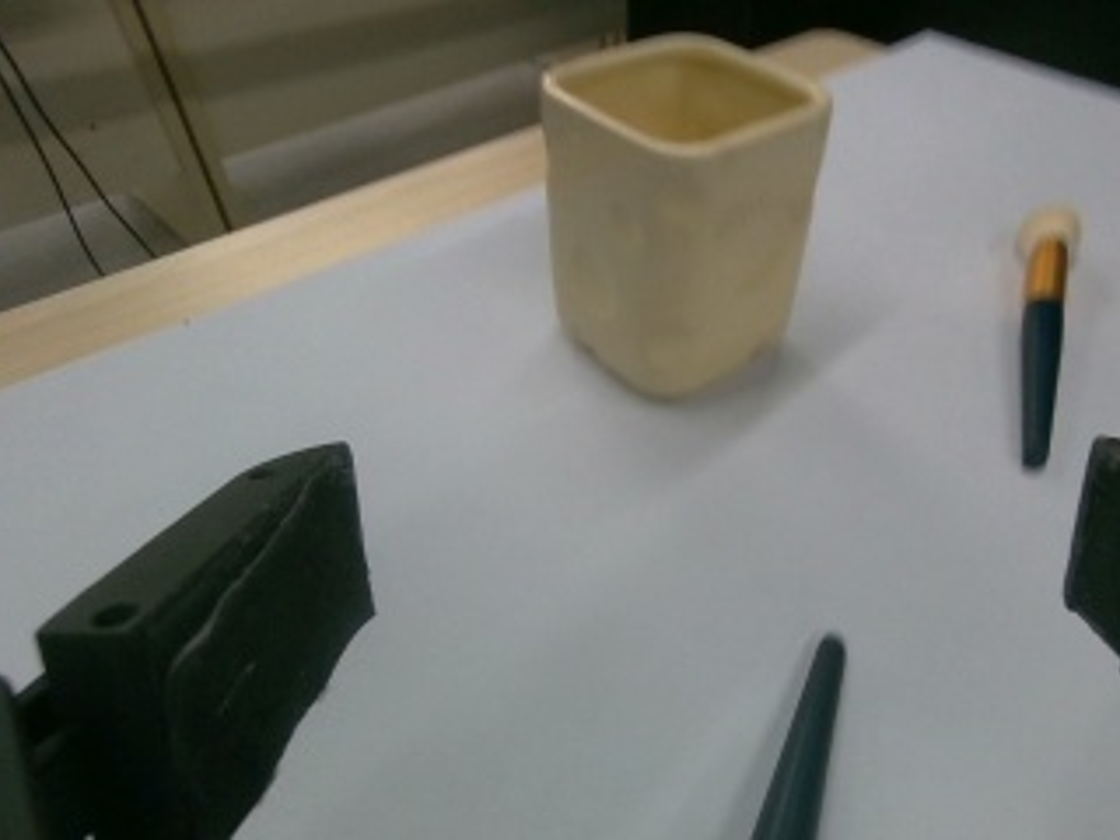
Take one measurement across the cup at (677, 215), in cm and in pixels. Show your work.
Actual size ≈ 9.7 cm
Opposite edges: (552, 224), (814, 206)
Size in pixels = √((814 − 552)² + (224 − 206)²) = 263 px
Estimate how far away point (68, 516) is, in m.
0.258
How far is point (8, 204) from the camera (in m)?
1.128
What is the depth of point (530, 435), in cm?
29.2
